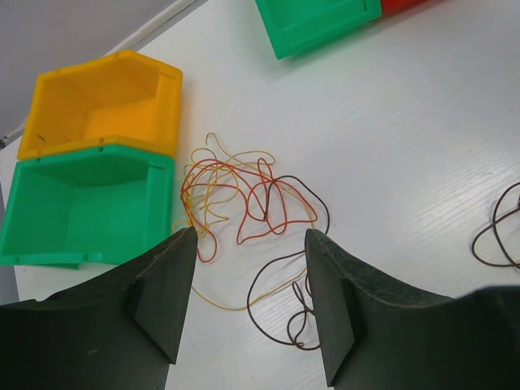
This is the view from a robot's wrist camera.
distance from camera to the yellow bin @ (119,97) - 0.43 m
